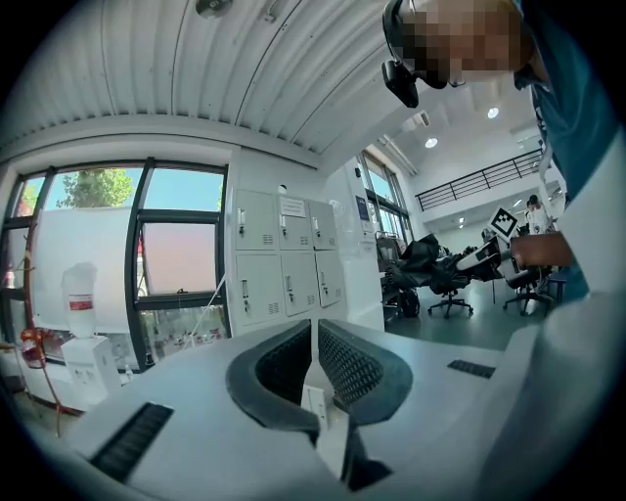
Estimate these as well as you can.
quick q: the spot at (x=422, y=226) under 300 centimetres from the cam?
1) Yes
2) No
2)
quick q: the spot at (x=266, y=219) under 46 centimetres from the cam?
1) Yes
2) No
2)
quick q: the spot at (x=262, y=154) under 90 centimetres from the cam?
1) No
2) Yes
1)
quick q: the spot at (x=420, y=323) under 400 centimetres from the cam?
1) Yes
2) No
1)
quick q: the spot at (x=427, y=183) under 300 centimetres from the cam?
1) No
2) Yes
1)
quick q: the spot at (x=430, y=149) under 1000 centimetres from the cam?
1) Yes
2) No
1)
